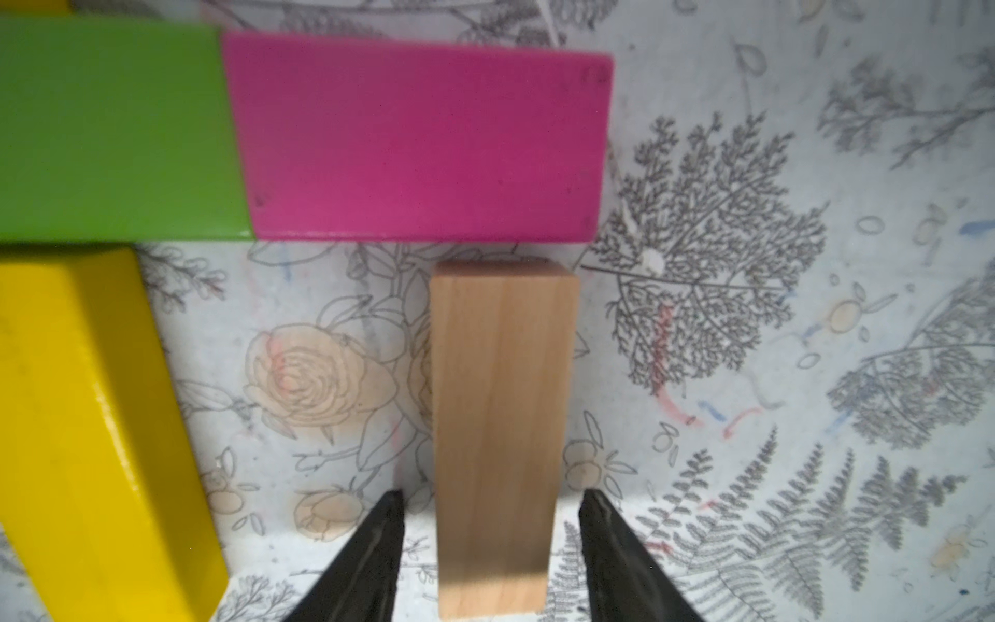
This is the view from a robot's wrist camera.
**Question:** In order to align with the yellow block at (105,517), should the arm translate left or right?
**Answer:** left

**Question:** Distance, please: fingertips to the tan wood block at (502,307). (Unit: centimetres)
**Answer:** roughly 5.8 centimetres

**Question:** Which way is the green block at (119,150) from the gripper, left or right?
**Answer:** left

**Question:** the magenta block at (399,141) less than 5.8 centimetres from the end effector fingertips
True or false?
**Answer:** false

